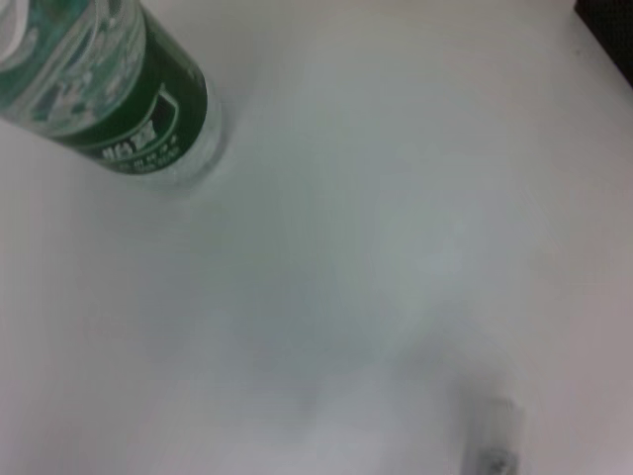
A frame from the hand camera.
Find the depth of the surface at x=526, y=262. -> 24.4 centimetres
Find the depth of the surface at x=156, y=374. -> 26.8 centimetres
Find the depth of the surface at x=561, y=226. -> 24.4 centimetres
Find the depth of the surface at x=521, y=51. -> 25.8 centimetres
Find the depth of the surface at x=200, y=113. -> 24.6 centimetres
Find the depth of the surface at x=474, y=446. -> 23.7 centimetres
